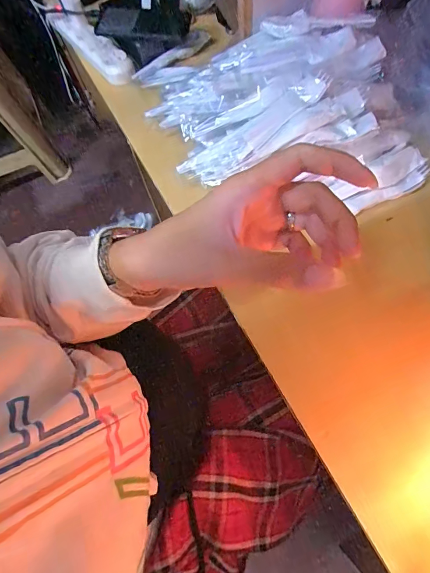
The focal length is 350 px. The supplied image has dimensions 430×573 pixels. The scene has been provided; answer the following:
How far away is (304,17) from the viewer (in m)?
0.464

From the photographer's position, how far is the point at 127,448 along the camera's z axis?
0.247m

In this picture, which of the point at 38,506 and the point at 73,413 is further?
the point at 73,413

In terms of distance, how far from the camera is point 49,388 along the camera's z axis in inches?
9.37

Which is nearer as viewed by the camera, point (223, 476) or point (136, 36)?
point (223, 476)

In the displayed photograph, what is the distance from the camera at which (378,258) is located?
451 mm

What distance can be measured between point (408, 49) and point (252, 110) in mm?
215

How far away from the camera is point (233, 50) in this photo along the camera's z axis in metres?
0.506

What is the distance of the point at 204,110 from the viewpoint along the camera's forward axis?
49.8cm

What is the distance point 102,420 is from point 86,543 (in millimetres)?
62

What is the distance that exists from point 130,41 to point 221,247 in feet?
1.930

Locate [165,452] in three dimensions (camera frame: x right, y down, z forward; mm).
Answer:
(-60, 202, 449)

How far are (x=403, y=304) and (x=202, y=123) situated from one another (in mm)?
366

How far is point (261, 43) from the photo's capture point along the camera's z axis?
0.485 m

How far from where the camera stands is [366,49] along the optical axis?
1.451 ft

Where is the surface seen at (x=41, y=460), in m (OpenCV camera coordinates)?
(-0.090, 0.090, 0.193)

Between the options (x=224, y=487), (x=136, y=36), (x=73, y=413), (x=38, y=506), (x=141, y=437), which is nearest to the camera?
(x=38, y=506)

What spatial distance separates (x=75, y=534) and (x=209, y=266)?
16.6cm

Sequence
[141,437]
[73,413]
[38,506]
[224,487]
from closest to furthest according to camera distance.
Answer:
[38,506] < [73,413] < [141,437] < [224,487]

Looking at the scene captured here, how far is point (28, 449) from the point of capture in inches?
7.52

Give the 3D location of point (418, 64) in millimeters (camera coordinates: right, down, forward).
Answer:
(270, -295, 438)

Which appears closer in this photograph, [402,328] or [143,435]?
[143,435]

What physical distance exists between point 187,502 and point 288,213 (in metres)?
0.338
